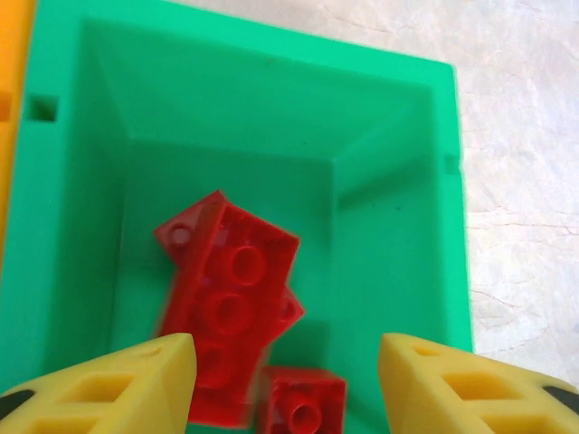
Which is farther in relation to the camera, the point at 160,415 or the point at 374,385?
the point at 374,385

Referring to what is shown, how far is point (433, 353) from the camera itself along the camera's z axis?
0.08m

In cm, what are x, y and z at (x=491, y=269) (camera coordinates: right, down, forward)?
(12.0, 3.0, 20.4)

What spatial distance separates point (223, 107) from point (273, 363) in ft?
0.37

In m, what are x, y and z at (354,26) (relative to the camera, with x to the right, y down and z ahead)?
(0.040, -0.110, 0.202)

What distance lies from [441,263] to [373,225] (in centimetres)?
3.9

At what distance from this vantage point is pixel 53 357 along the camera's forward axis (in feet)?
0.26

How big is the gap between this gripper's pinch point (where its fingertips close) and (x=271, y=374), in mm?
57

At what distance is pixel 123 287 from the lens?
14.7cm

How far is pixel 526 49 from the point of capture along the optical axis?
9.40 inches

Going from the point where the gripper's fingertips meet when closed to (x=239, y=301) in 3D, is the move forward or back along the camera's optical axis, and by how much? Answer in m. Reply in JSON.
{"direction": "forward", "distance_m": 0.028}

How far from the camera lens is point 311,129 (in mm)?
144

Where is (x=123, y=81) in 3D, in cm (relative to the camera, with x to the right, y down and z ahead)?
(-5.0, -4.3, 11.1)

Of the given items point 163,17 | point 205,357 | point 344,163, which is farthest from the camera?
point 344,163

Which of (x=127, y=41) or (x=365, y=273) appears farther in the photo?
(x=365, y=273)

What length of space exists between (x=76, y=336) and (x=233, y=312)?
47 millimetres

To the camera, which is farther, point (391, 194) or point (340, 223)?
point (340, 223)

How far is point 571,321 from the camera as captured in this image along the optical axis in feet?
0.70

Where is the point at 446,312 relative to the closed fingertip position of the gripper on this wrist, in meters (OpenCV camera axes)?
(0.047, -0.007, 0.011)

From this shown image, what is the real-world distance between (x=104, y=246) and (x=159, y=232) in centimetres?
2.3

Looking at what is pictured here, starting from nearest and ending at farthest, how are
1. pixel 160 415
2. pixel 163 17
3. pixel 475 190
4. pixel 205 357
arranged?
pixel 160 415
pixel 163 17
pixel 205 357
pixel 475 190

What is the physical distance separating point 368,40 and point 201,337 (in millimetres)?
183

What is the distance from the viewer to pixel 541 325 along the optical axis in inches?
8.21

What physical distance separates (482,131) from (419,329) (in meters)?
0.16

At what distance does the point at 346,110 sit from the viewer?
0.13 m

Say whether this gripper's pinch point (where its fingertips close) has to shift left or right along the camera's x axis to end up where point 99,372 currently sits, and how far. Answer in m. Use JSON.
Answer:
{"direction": "left", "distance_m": 0.037}

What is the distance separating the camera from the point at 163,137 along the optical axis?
0.15 m
